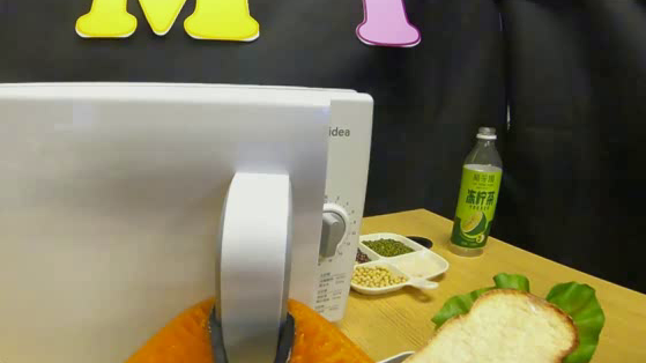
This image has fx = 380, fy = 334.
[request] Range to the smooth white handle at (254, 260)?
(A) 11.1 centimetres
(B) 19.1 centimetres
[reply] A
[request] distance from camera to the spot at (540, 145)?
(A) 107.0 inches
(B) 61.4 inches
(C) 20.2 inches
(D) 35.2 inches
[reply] D
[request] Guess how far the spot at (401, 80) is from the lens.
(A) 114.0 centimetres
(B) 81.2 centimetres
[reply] B
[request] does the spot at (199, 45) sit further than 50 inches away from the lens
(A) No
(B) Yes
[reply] A
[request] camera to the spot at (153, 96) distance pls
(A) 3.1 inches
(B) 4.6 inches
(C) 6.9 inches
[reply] B
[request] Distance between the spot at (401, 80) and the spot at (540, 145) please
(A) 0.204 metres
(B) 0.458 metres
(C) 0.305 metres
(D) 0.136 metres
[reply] B
